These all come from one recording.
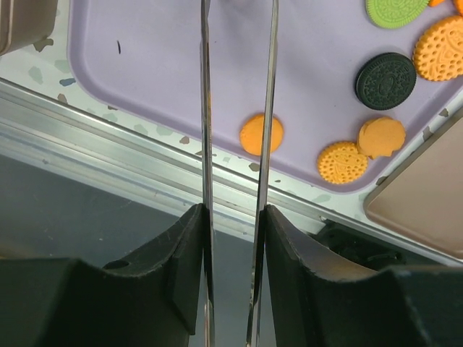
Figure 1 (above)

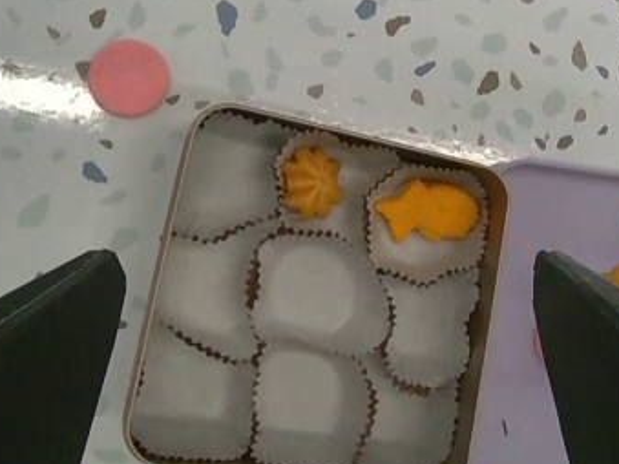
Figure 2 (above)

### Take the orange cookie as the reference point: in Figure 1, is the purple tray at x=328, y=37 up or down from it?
up

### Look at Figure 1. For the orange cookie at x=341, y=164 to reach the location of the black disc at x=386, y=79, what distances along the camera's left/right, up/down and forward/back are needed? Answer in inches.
0.7 inches right, 2.6 inches up, 2.1 inches back

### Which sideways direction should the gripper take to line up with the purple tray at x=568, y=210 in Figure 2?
right

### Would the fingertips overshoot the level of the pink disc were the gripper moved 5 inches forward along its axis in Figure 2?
no

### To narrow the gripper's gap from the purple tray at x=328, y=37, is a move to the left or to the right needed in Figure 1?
right

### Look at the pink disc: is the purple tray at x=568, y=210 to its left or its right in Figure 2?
right

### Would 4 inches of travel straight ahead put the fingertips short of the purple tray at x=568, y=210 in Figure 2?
yes

